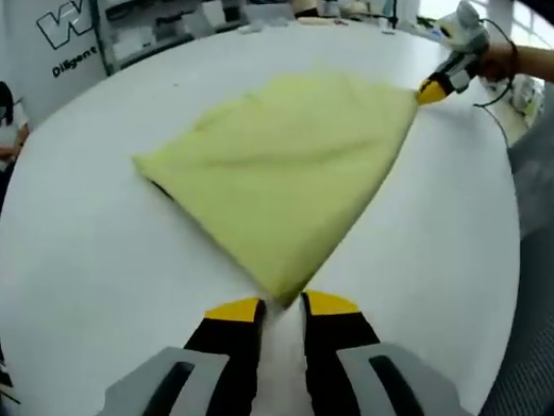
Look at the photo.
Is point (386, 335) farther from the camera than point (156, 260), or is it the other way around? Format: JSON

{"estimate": "point (156, 260)"}

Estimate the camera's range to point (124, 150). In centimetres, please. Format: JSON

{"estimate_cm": 23.4}

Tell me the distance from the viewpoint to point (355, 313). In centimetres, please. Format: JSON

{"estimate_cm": 8.7}

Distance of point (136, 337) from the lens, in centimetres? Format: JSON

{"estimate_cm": 10.7}

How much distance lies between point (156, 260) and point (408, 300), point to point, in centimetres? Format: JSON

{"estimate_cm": 17.2}

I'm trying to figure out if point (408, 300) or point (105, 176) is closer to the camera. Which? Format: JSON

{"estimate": "point (408, 300)"}

